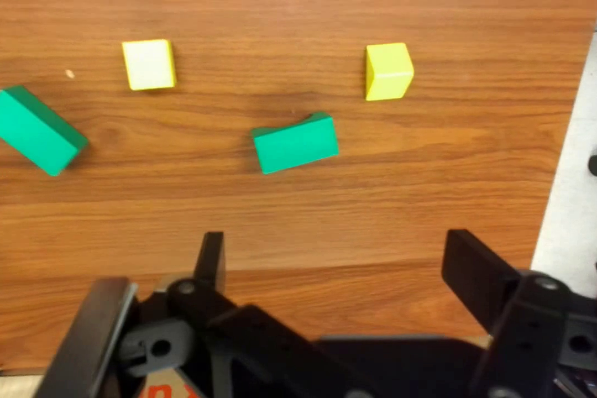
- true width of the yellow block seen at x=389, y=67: 0.033 meters
